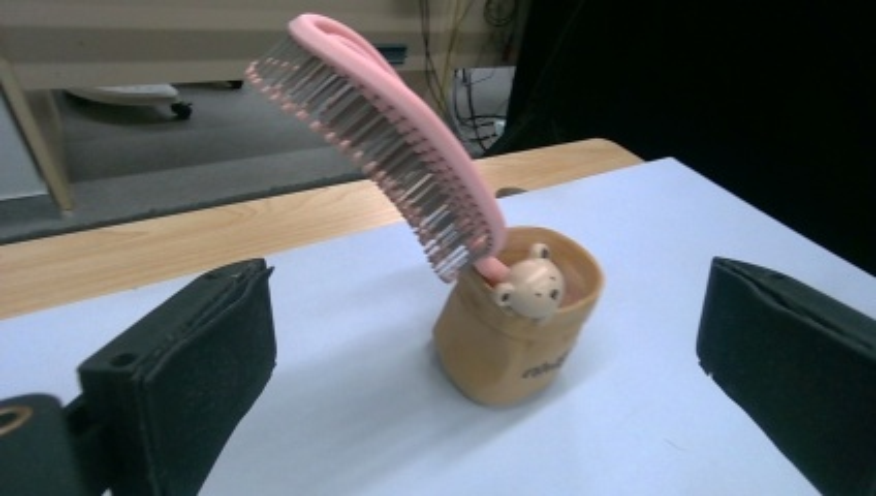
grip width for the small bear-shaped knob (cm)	2.7
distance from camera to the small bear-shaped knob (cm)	19.7
